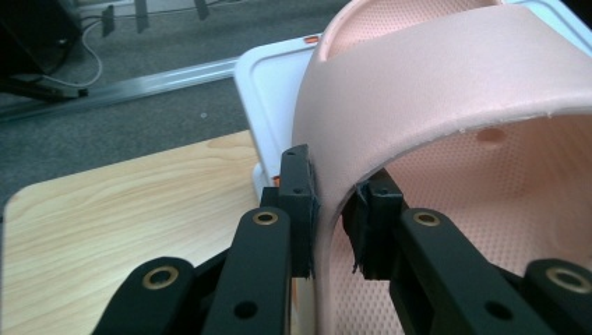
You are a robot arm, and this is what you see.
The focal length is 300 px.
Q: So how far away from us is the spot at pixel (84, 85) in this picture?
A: 112 centimetres or so.
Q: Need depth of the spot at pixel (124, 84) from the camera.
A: I'd estimate 114 centimetres.
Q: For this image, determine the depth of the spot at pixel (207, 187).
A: About 32 centimetres from the camera.
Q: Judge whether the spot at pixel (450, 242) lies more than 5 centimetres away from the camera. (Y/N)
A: Y
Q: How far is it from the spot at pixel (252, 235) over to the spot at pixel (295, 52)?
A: Just about 15 centimetres.
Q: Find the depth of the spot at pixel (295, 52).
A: It's 19 centimetres away.
